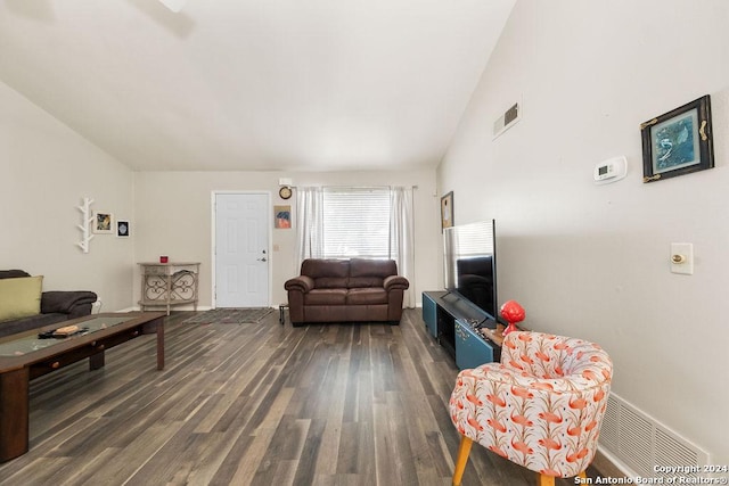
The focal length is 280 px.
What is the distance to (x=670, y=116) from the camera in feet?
3.53

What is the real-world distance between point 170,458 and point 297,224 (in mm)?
3595

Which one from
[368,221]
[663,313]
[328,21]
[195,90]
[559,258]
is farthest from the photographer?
[368,221]

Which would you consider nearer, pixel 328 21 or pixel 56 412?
pixel 56 412

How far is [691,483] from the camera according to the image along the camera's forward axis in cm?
101

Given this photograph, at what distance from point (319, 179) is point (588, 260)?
4.01m

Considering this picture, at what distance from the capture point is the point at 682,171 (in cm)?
104

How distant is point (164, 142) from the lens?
3.97 metres

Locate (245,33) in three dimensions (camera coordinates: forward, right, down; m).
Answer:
(2.40, -1.02, -1.80)

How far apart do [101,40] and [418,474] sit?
404 centimetres

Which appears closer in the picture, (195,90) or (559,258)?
(559,258)

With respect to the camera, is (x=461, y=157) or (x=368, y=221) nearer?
(x=461, y=157)

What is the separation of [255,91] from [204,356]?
2.80m

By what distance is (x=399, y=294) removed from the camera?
373 cm

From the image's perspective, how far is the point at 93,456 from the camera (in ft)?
4.69

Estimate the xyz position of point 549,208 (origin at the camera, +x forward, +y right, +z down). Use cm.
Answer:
(183, 121, -22)

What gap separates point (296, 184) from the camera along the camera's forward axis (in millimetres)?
4789

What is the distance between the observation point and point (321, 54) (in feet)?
8.52

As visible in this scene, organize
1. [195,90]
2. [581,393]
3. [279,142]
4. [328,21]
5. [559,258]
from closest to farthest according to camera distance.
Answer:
1. [581,393]
2. [559,258]
3. [328,21]
4. [195,90]
5. [279,142]

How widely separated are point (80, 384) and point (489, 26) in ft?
14.4

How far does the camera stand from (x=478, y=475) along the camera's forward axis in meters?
1.30

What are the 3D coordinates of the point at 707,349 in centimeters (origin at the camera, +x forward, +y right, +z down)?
(99, 122, 38)

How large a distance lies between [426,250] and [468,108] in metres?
2.32
